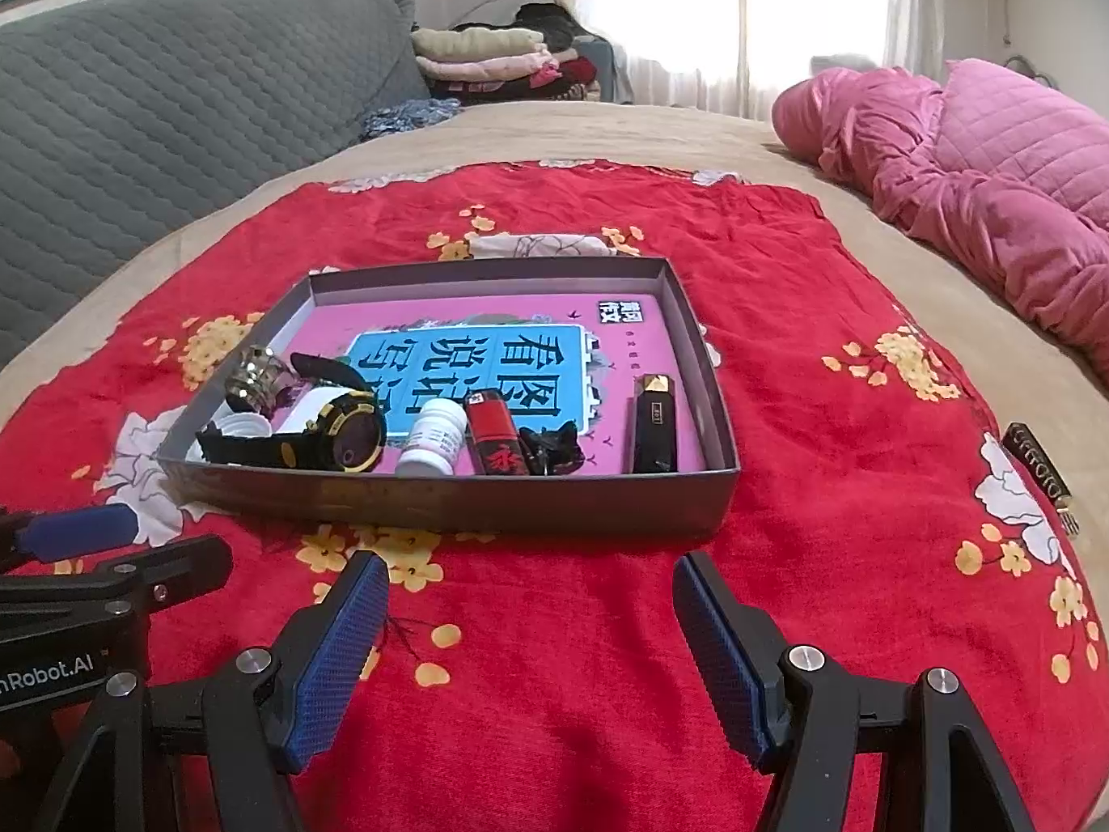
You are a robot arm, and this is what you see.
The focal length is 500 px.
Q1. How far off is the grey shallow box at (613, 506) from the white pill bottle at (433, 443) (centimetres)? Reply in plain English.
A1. The Euclidean distance from the white pill bottle at (433, 443) to the grey shallow box at (613, 506) measures 8.5 cm.

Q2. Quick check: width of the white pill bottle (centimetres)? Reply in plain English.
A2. The span of the white pill bottle from edge to edge is 2.5 cm.

